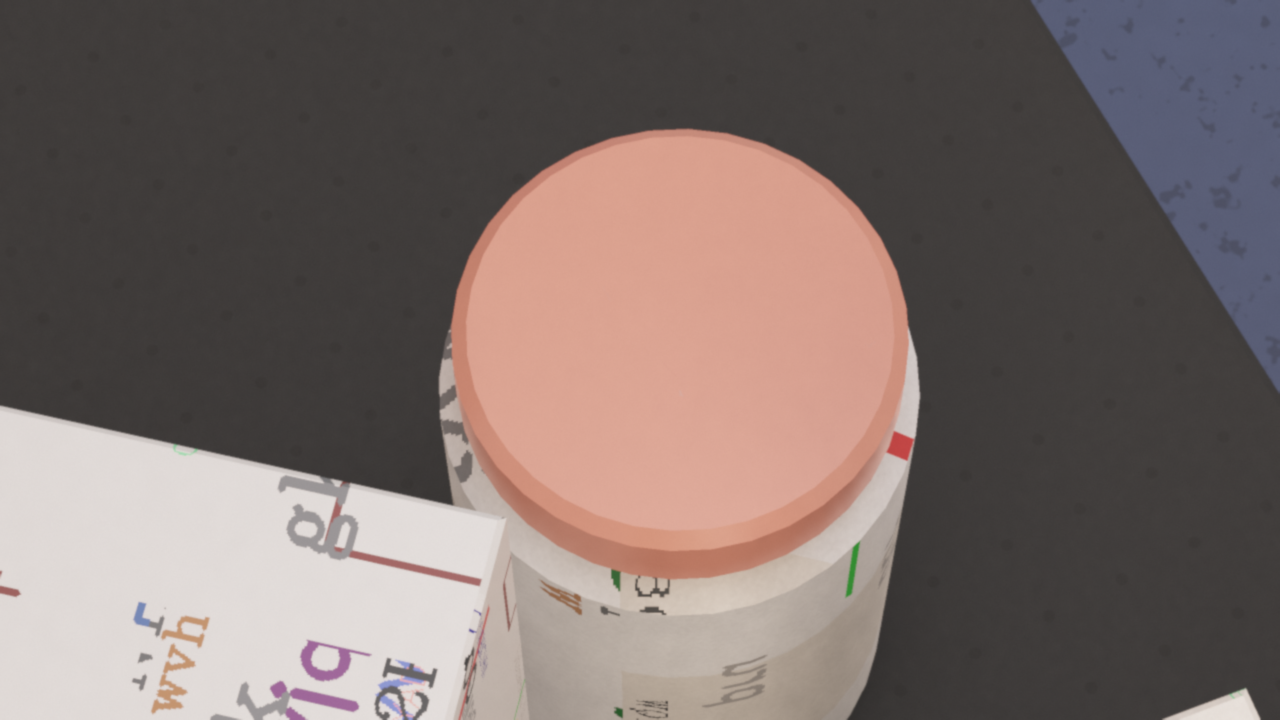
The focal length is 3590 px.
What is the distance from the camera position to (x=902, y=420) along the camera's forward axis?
0.48 metres

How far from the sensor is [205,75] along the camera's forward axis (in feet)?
2.00

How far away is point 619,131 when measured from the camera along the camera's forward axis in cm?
60.6

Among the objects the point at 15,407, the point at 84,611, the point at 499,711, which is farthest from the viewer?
the point at 15,407

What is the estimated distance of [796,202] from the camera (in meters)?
0.47

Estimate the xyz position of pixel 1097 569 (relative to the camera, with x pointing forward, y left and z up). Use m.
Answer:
(0.576, -0.073, -0.034)

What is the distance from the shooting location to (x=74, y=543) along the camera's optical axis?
0.40 m

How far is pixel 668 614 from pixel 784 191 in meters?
0.06

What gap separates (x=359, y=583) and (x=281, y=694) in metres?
0.01

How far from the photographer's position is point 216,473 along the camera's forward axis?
404 millimetres

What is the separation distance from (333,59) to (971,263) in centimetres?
11.4

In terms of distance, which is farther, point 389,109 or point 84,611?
point 389,109

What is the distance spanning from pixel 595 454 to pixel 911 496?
0.14 meters

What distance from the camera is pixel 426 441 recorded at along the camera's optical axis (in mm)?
585

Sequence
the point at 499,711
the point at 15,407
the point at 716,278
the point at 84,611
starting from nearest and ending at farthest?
the point at 84,611
the point at 499,711
the point at 716,278
the point at 15,407

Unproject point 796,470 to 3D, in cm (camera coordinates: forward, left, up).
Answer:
(45.5, -2.0, -1.4)

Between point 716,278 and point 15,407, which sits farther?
point 15,407

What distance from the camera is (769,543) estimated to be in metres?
0.46

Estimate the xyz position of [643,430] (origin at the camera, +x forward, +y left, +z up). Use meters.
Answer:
(0.457, 0.000, -0.009)

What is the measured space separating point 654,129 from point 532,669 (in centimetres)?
12.4

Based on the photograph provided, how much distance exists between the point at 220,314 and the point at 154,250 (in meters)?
0.02

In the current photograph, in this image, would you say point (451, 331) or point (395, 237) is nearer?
point (451, 331)

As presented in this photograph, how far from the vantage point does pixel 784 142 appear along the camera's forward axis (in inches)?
23.83
